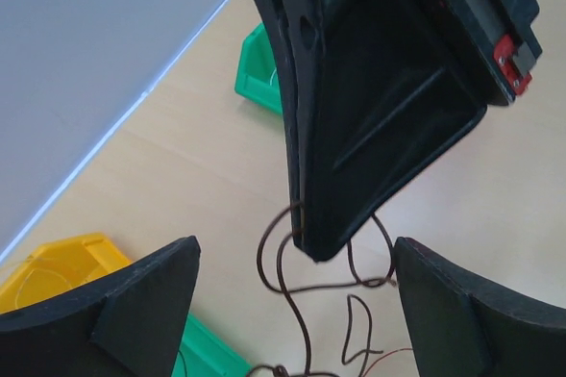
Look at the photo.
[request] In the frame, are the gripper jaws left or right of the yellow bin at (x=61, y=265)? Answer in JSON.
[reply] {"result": "right"}
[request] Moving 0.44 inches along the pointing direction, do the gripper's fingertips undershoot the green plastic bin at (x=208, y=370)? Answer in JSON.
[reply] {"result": true}
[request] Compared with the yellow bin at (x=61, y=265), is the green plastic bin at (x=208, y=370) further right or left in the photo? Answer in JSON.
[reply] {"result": "right"}
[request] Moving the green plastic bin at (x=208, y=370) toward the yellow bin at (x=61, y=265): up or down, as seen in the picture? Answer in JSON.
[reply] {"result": "up"}
